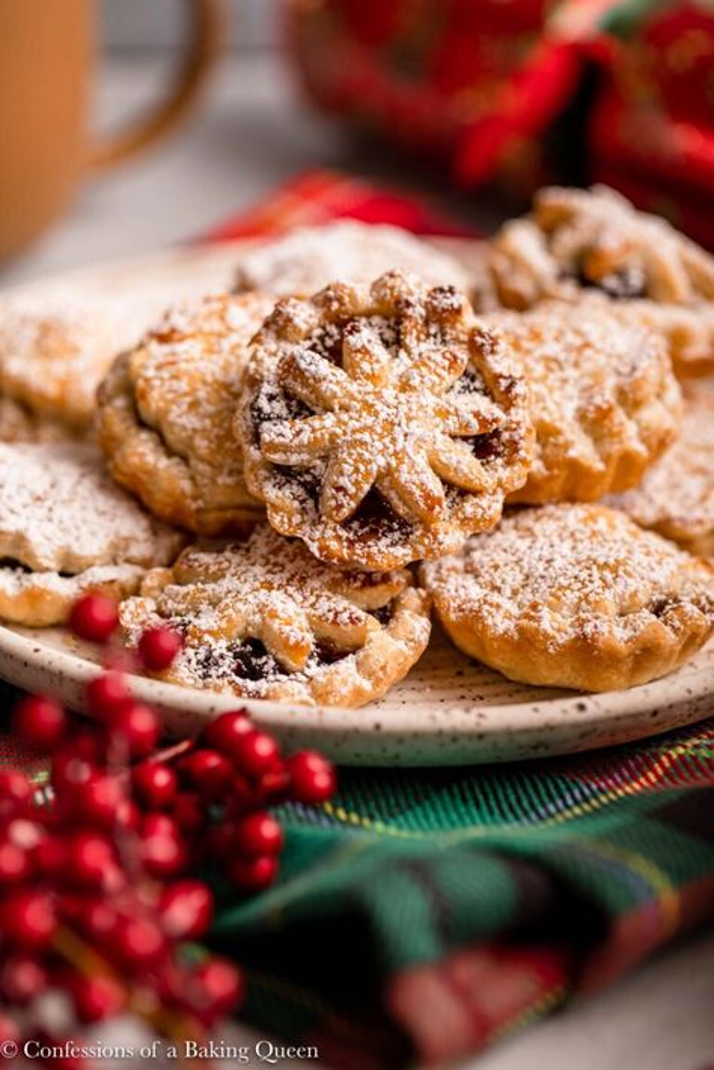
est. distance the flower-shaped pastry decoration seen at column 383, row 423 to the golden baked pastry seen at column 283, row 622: 4.9 centimeters
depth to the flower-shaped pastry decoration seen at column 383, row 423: 44.1 centimeters
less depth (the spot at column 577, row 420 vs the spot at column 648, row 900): the spot at column 648, row 900
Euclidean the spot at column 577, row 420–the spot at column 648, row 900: 13.0 centimeters
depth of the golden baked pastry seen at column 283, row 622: 43.4 centimeters
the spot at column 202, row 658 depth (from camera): 43.5 centimeters
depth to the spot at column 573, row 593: 44.4 centimeters
